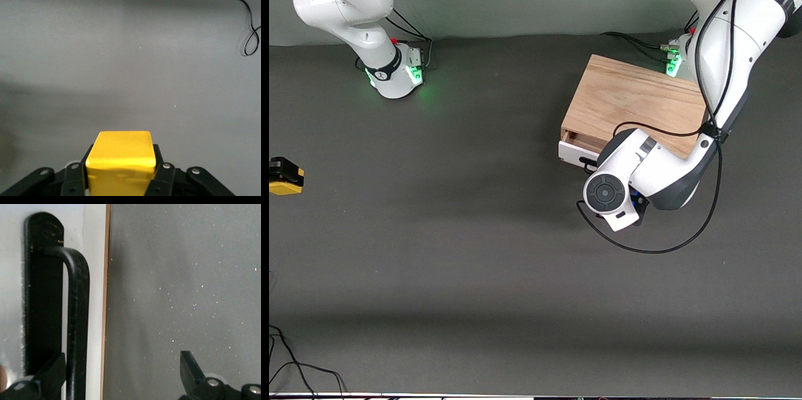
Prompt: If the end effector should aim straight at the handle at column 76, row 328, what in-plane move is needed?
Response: left: 1.1 inches, up: 1.6 inches

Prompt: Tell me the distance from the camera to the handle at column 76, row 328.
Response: around 5.0 inches

